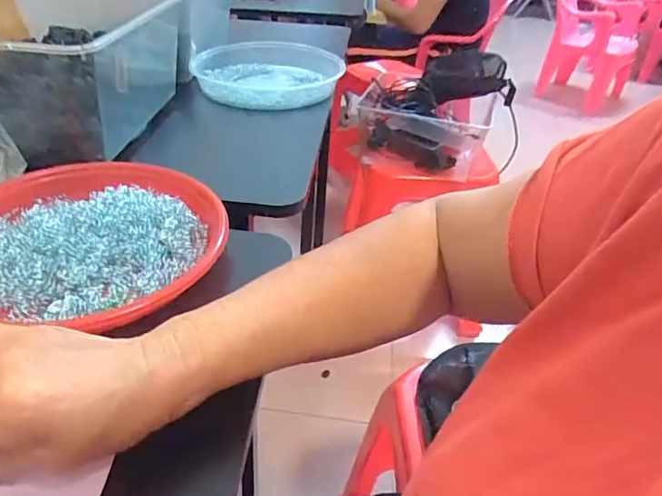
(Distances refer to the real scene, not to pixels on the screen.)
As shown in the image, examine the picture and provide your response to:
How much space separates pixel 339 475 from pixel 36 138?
945 millimetres

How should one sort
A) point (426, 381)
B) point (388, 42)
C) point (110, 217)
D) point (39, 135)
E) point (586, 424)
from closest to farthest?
point (586, 424) < point (110, 217) < point (39, 135) < point (426, 381) < point (388, 42)

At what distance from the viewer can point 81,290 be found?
0.381m

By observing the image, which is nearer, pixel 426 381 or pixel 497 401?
pixel 497 401

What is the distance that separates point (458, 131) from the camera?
1.227m

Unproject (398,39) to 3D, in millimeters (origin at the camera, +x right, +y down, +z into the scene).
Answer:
(294, -914, 2294)

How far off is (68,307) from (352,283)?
8.20 inches

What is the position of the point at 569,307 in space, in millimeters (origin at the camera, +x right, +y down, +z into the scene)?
(103, 26, 231)

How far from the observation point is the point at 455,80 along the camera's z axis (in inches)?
50.63

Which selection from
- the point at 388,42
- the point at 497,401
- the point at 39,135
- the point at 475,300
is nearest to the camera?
the point at 497,401

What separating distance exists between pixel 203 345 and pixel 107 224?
0.195 metres

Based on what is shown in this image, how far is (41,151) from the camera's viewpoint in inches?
22.07

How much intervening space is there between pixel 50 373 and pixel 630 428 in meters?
0.251

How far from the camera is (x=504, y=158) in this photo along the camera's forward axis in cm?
132.7

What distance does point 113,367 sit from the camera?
26.7 cm

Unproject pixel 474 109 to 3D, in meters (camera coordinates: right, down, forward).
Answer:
(0.375, -0.362, 1.387)

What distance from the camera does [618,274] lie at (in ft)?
0.705

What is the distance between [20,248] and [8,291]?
4.2 cm

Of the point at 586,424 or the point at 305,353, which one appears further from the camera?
the point at 305,353

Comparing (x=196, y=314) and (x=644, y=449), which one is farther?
(x=196, y=314)

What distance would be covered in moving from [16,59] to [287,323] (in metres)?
0.426

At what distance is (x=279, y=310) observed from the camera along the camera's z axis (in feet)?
1.037

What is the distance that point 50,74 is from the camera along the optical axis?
524mm
